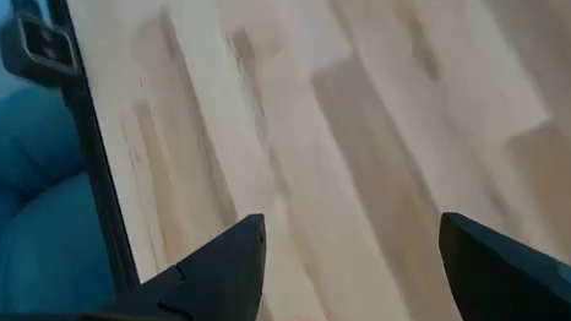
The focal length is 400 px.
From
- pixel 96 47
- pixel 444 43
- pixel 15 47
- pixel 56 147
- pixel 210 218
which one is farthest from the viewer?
pixel 56 147

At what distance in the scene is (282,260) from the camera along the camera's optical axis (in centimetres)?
27.1

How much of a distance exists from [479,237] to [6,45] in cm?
36.2

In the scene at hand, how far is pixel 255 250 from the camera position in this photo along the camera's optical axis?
0.300ft

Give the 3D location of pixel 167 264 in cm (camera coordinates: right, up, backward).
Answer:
(-8.7, -7.7, -30.3)

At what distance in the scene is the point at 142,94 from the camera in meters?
0.335

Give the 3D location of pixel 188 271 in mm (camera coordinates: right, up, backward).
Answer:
(-17, -20, -73)

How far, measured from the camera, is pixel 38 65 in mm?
322

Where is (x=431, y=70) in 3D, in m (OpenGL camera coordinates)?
(0.096, 0.059, -0.253)

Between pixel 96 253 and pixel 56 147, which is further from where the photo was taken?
pixel 56 147

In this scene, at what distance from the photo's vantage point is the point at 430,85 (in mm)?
252

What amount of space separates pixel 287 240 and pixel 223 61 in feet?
0.475

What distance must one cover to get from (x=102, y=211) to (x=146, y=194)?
1.79 inches

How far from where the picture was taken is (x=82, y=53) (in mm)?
365

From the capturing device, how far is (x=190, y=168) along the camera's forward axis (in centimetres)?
30.7

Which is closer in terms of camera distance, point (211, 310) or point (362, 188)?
point (211, 310)

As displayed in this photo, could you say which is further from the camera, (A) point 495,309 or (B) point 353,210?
(B) point 353,210

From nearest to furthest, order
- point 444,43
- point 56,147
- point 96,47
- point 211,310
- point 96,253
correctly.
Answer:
point 211,310 < point 444,43 < point 96,47 < point 96,253 < point 56,147

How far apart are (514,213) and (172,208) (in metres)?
0.236

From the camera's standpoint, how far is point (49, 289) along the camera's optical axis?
535 millimetres

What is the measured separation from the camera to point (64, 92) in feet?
1.177

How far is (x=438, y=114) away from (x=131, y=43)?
25.7cm

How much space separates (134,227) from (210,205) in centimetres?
6.9
